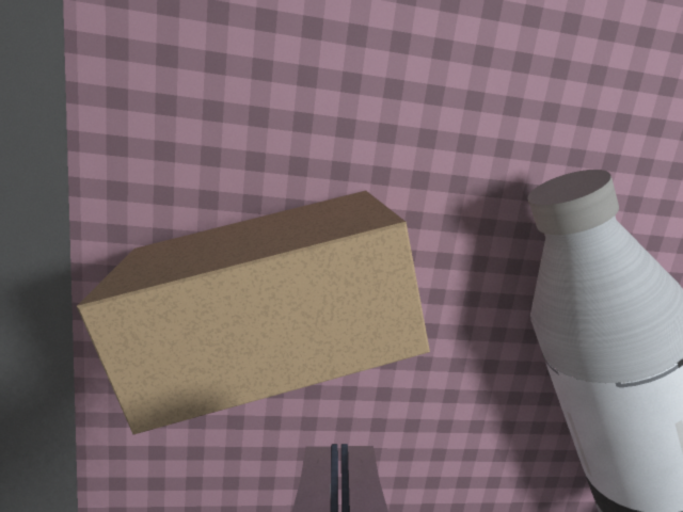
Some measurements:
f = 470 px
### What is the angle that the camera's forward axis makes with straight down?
19°

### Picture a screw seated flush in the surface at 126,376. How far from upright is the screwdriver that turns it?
0°

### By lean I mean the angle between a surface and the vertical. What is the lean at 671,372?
84°

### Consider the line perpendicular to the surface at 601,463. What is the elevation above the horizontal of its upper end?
23°

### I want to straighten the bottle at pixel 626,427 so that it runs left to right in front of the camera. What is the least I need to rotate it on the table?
65°

